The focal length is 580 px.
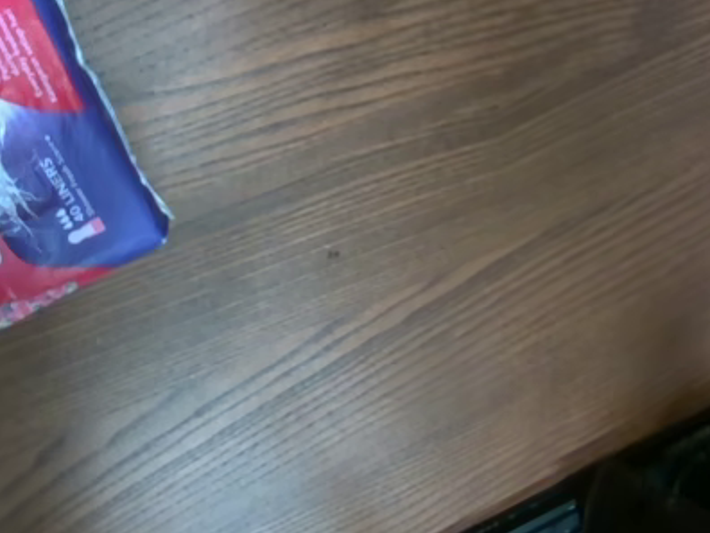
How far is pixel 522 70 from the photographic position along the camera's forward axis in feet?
1.23

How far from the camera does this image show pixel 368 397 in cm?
38.7

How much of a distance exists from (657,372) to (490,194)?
21.7 centimetres

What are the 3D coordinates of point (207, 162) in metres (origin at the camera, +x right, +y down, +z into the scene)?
(-0.081, -0.057, 0.312)

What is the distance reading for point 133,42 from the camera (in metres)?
0.28

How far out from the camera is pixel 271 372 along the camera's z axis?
0.35 m

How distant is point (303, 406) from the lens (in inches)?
14.55

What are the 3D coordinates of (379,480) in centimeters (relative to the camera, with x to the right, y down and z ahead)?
(1.6, 14.8, 40.6)

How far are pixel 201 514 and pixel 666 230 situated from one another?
1.240ft

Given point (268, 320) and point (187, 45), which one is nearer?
point (187, 45)

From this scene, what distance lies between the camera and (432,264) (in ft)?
1.25

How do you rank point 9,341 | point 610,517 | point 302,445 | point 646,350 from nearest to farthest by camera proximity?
point 610,517 < point 9,341 < point 302,445 < point 646,350

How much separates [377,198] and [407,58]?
0.265ft

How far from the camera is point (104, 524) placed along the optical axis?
13.18 inches

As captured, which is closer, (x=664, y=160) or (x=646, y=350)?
(x=664, y=160)

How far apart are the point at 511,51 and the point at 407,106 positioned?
74 mm

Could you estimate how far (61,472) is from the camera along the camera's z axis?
31.7 cm

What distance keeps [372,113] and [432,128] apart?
4.1 centimetres

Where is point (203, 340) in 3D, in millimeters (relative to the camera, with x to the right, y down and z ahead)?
(-89, 43, 333)

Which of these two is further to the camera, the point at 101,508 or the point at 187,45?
the point at 101,508

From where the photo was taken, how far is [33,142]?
8.87 inches

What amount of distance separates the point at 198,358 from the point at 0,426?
11.6 cm

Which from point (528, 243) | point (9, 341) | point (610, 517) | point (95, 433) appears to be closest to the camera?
point (610, 517)
